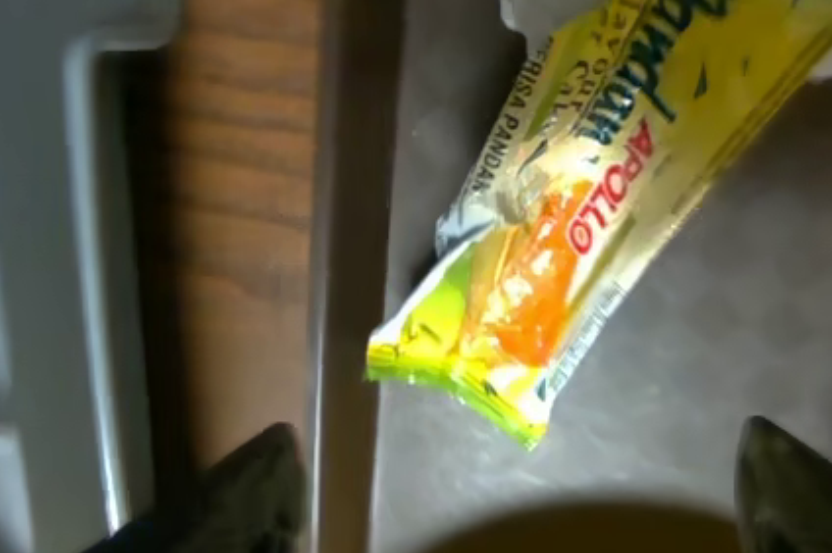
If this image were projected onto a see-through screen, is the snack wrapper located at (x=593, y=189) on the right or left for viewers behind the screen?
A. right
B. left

B.

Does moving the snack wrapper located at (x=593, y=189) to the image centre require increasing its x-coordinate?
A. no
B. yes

A.

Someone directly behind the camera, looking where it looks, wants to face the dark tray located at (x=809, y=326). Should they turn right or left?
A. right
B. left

A.

